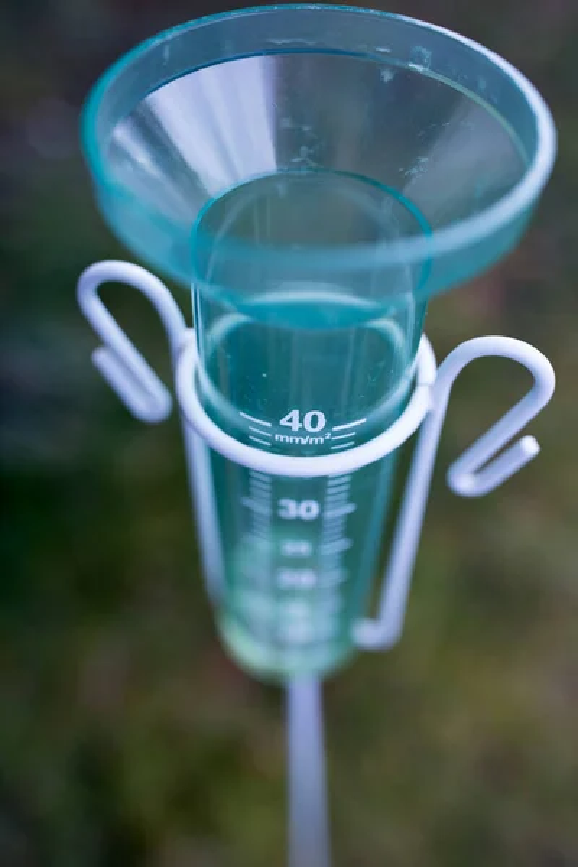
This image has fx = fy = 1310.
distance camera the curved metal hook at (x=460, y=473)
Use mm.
It's roughly 337 mm from the lens.
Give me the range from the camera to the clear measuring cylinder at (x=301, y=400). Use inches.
Estimated at 11.6 in.
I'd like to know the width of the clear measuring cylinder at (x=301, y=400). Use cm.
Probably around 4.7 cm.
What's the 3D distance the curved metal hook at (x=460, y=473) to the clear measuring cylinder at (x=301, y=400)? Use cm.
I'd say 6.2 cm.
